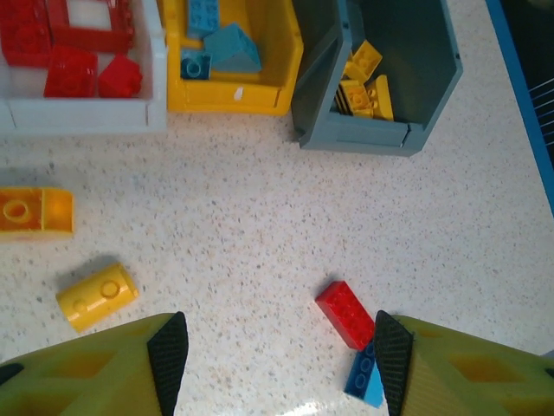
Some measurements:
Which of these two is farther away from the gripper's fingertips: the yellow brick at column 97, row 297 or the blue brick at column 365, row 377?
[a] the blue brick
[b] the yellow brick
[a]
Is the red brick at column 346, row 314 sitting left or right of the orange brick at column 35, row 211 in the photo?
[a] right
[b] left
[a]
Are the fingertips left or right of the dark grey bin at column 355, row 139 from this viewpoint?
[a] right
[b] left
[b]
To end up at the dark grey bin at column 355, row 139, does the yellow brick at column 97, row 297 have to move farther from the camera or closer to it?
[a] closer
[b] farther
[b]
Relative to the dark grey bin at column 355, row 139, is the orange brick at column 35, row 211 farther from or closer to the camera?
[a] closer
[b] farther
[a]
Assuming the blue brick at column 365, row 377 stays put, should the dark grey bin at column 355, row 139 be carried down or up in the picture to reach it?
[a] down
[b] up
[a]
